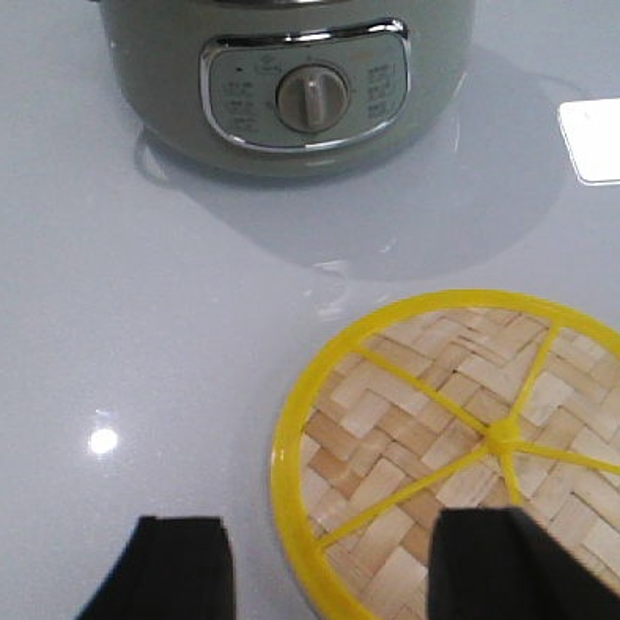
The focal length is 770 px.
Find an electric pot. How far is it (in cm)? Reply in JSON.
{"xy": [291, 77], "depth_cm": 42.9}
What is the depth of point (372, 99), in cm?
45.5
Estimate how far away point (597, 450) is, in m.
0.373
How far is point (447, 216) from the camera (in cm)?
50.7
